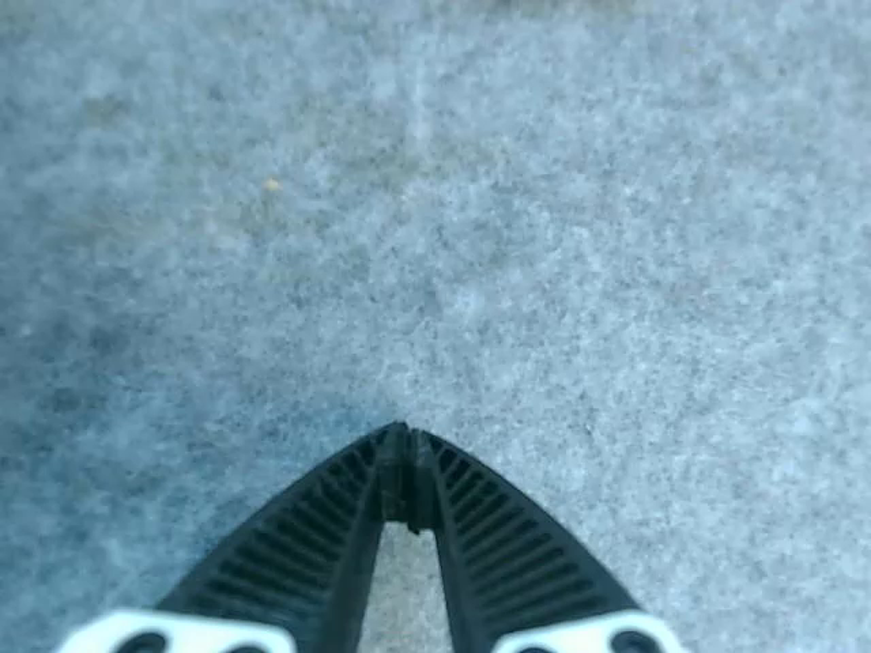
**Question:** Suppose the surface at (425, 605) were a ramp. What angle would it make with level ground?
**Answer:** 0 degrees

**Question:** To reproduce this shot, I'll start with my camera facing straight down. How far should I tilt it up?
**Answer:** 6 degrees

